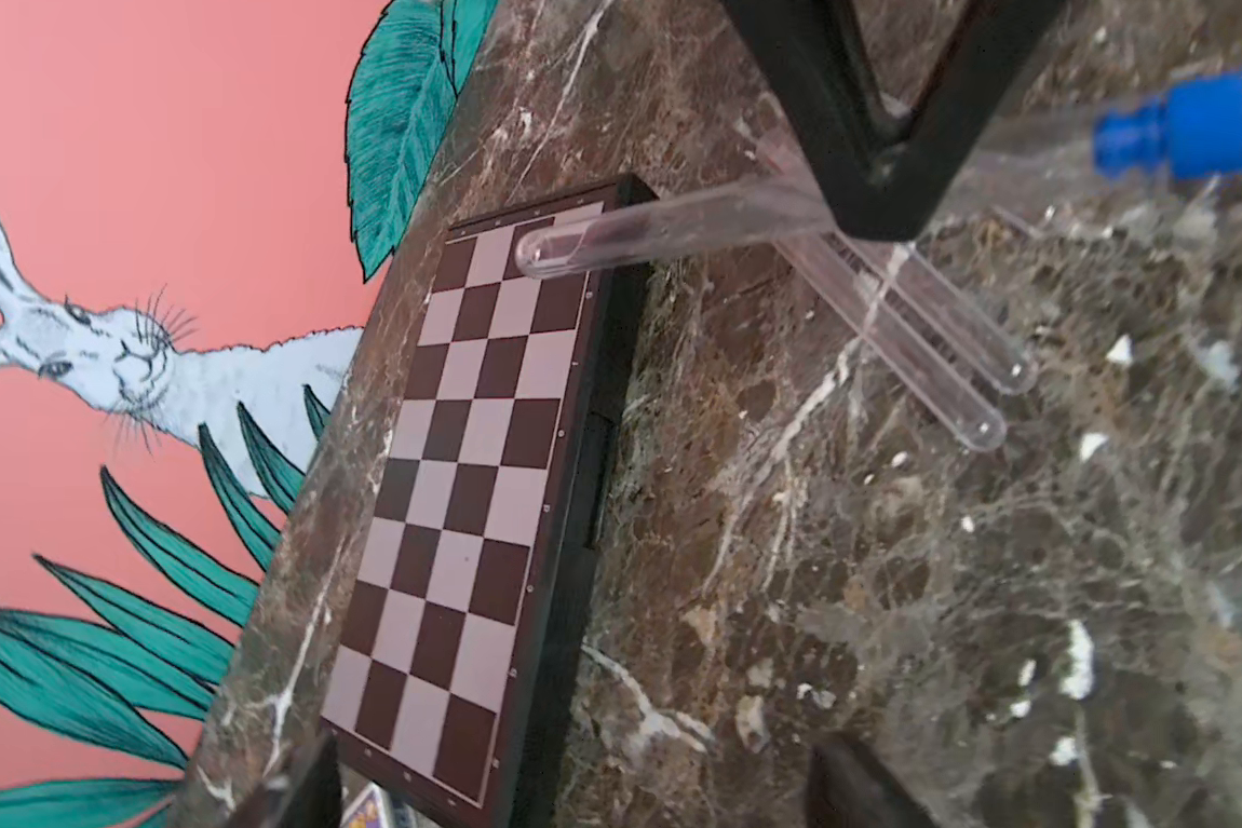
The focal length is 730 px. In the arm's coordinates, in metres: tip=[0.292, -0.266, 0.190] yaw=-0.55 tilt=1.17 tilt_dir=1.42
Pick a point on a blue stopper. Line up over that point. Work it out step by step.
Blue stopper: at (1177, 127)
Where the gripper would land: (980, 793)
Error right in the image ~ 0.091 m
Error up in the image ~ 0.086 m
Image right, in the arm's axes = (cos(yaw), sin(yaw)) = (cos(-0.55), sin(-0.55)) = (0.853, -0.523)
Image up, in the arm's axes = (-sin(yaw), cos(yaw)) = (0.523, 0.853)
Move = error right * image right + error up * image up = 0.091 * (0.853, -0.523) + 0.086 * (0.523, 0.853) = (0.123, 0.026) m
Target = tip + move = (0.292, -0.266) + (0.123, 0.026) = (0.415, -0.240) m
Length of the move = sqrt(0.123**2 + 0.026**2) = 0.126 m
Lined up to begin with (within 0.02 m)? 0.126 >= 0.02, so no
